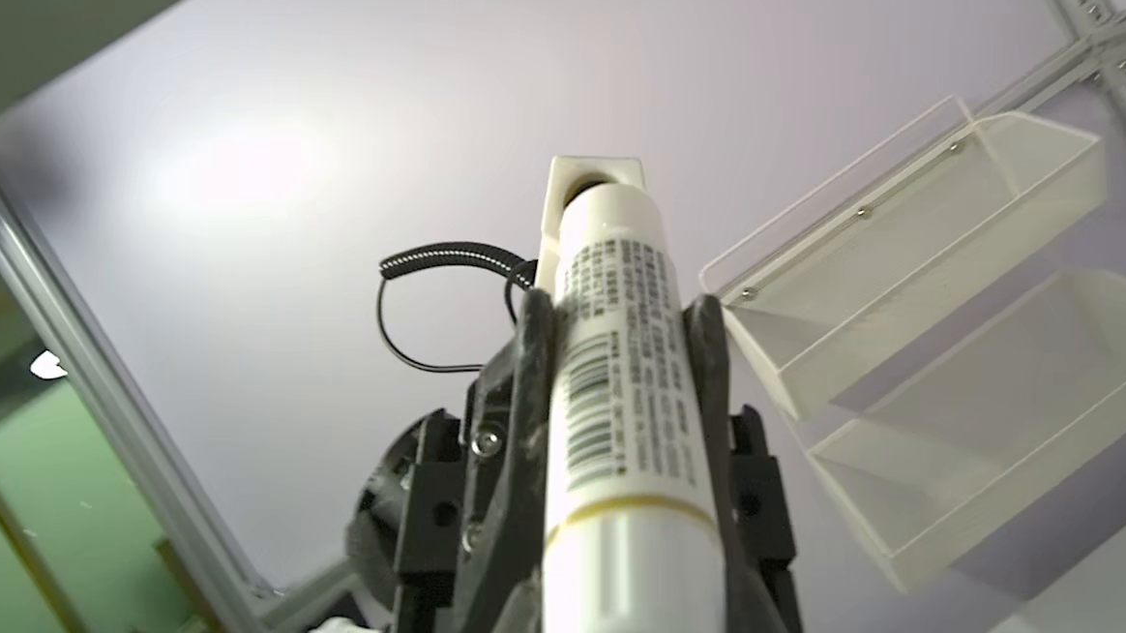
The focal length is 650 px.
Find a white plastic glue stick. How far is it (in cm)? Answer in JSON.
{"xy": [632, 529], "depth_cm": 8.5}
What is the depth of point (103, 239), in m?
0.67
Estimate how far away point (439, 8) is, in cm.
68.1
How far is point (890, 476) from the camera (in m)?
0.65
